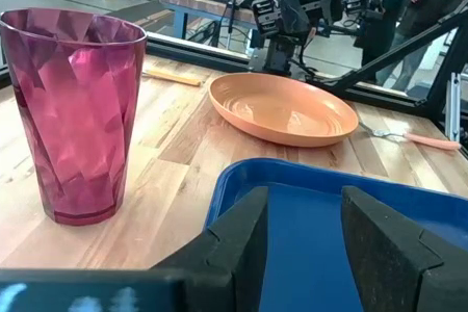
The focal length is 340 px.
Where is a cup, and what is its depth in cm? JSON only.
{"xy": [73, 51], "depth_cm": 20.4}
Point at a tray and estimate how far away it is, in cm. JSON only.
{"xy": [309, 290], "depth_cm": 27.7}
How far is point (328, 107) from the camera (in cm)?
61.9
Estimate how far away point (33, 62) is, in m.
0.20
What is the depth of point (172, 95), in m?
0.56
